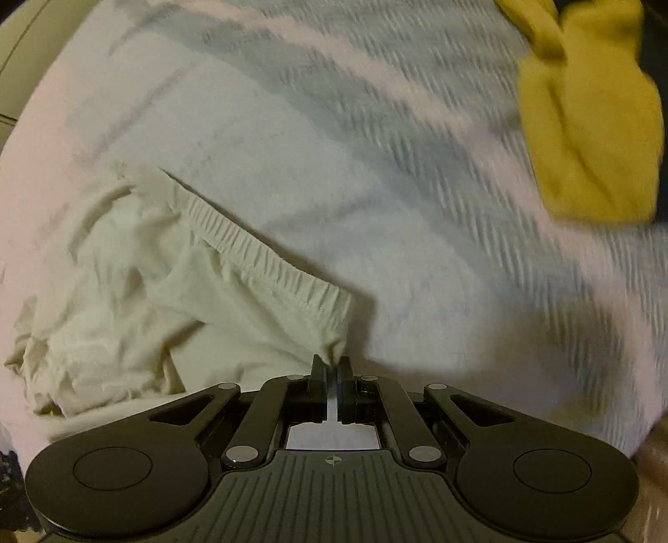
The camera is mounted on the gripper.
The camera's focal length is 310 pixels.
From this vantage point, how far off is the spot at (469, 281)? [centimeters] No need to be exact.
The depth is 16 centimeters.

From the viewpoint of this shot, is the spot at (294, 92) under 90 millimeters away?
No.

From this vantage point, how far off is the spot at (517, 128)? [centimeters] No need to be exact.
15 centimeters, roughly.

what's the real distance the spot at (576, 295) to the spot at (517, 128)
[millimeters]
About 112 millimeters.

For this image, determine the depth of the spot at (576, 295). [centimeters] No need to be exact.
Approximately 14 centimeters.

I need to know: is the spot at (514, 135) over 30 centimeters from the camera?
No.

